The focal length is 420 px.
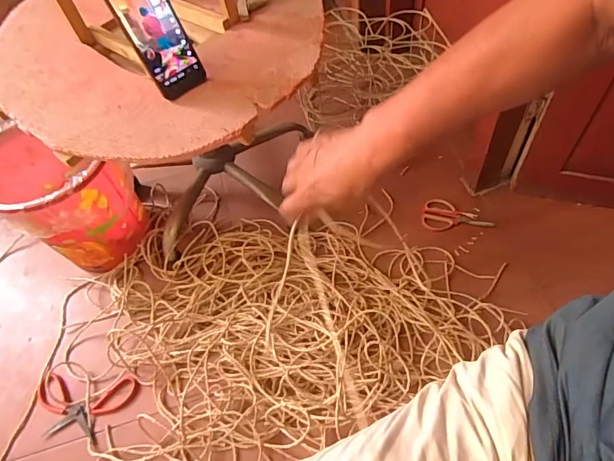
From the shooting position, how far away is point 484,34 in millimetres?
357

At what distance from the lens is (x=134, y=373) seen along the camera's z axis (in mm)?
832

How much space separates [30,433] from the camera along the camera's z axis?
805 millimetres

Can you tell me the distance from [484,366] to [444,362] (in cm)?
44.0

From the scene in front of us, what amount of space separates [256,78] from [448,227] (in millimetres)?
531

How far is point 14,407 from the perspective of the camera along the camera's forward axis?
2.732 ft

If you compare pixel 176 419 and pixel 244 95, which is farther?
pixel 176 419

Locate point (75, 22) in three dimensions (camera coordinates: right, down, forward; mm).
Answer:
(-363, -327, 757)

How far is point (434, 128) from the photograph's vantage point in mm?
404

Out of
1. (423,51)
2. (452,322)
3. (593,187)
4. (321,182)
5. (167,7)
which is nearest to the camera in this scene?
(321,182)

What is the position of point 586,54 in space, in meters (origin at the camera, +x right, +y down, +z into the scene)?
(0.233, -0.146, 0.338)

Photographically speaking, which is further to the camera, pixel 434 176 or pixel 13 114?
pixel 434 176

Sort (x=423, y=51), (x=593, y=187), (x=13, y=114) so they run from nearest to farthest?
1. (x=13, y=114)
2. (x=593, y=187)
3. (x=423, y=51)

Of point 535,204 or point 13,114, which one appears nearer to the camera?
point 13,114

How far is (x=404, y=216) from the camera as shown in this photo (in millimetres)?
976

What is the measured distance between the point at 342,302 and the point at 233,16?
0.54 m

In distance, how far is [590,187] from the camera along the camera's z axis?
904 millimetres

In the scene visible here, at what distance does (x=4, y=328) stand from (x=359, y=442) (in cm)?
90.5

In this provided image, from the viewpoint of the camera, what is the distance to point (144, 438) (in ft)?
2.53

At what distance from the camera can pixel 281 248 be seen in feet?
3.04

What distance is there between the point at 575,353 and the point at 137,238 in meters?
0.88

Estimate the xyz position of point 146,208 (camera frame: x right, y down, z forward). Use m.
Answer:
(-0.379, -0.048, 1.080)

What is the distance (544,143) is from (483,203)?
0.18 metres
